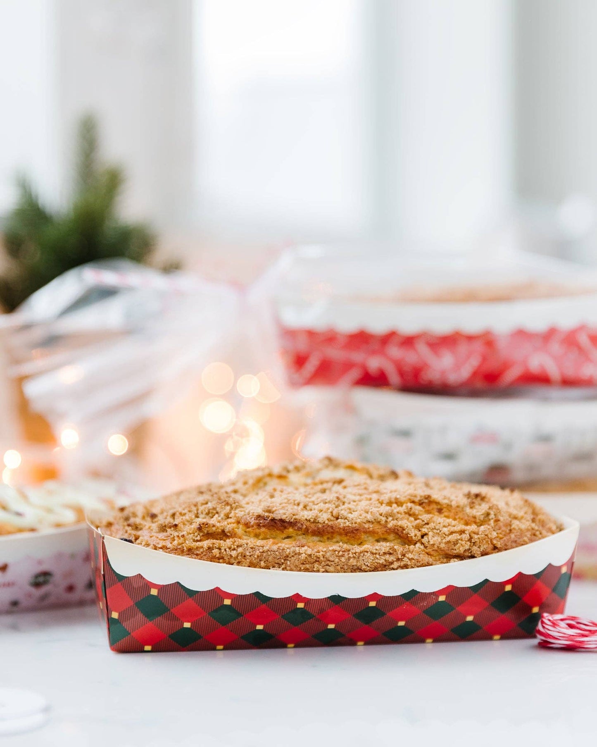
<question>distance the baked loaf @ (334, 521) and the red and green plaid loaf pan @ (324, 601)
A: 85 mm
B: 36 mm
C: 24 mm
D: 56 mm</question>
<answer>B</answer>
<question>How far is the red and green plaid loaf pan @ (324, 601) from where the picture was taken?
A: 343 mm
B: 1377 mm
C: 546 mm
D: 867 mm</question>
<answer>C</answer>
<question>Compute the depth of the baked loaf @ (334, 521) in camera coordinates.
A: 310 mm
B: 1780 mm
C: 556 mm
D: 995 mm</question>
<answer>C</answer>
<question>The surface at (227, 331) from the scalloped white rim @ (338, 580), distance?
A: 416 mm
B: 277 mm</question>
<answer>B</answer>
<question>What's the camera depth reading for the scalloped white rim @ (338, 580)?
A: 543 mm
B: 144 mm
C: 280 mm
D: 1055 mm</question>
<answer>A</answer>
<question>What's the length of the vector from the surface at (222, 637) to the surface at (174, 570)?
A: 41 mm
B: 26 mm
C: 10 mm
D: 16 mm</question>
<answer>A</answer>
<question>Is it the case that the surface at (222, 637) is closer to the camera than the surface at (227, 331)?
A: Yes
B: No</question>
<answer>A</answer>
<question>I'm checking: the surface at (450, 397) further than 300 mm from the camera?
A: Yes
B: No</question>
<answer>A</answer>
